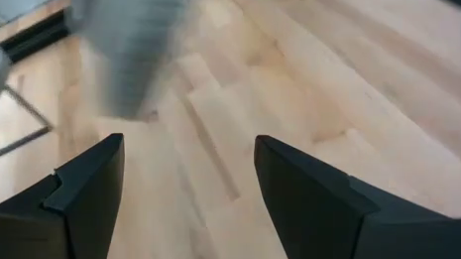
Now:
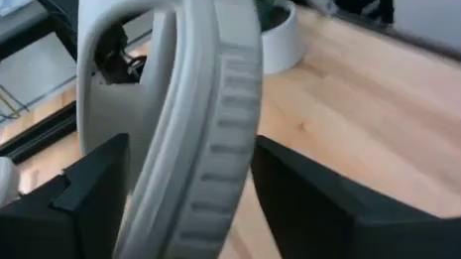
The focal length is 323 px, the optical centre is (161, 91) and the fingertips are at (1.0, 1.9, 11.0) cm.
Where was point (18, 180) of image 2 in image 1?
[6, 77]
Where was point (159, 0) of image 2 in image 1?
out of view
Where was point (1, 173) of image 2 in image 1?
out of view
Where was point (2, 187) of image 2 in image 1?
out of view
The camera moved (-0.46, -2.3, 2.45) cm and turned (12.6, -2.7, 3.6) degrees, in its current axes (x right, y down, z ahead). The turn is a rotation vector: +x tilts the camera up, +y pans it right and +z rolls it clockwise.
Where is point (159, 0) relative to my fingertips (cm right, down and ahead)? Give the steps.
Same point in image 1: out of view, so can't triangulate
Depth by eye ≈ 9.4 cm
Right of the camera = (x − centre x) × depth ÷ focal length = (159 − 161) × 9.4 ÷ 323 = -0.1 cm
Down from the camera = (y − centre y) × depth ÷ focal length = (0 − 91) × 9.4 ÷ 323 = -2.6 cm
Offset = (right, down, depth) − fingertips = (-0.1, -2.6, 9.4) − (1.0, 1.9, 11.0) = (-1.1, -4.5, -1.6) cm
Is that point where the fingertips would close? no
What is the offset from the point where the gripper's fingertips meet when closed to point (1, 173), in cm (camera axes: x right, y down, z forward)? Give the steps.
Same point in image 1: out of view, so can't triangulate
Depth by eye ≈ 29.2 cm
Right of the camera ≈ -14.6 cm
Down from the camera ≈ 7.5 cm
Offset = (right, down, depth) − fingertips = (-14.6, 7.5, 29.2) − (1.0, 1.9, 11.0) = (-15.6, 5.6, 18.2) cm
Is that point where the fingertips would close? no
